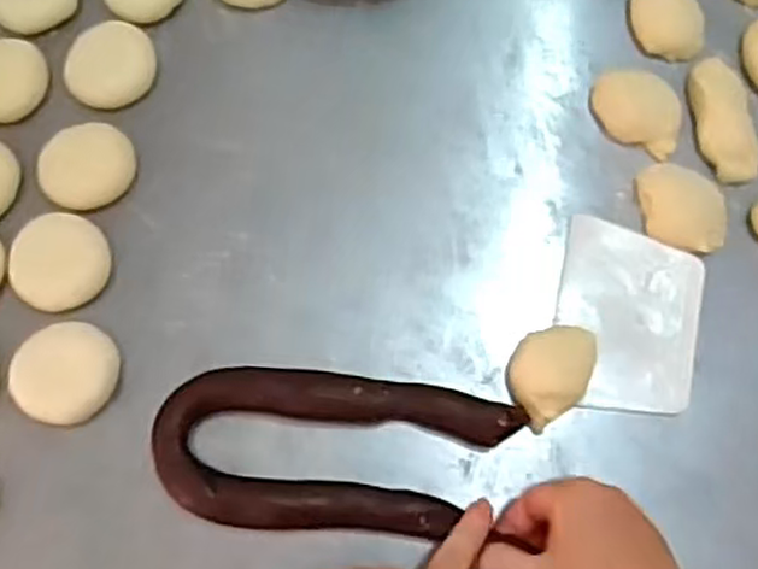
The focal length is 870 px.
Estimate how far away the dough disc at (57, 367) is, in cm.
56.4
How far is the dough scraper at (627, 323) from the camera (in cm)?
59.8
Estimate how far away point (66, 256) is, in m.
0.59
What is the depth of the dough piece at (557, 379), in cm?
57.0
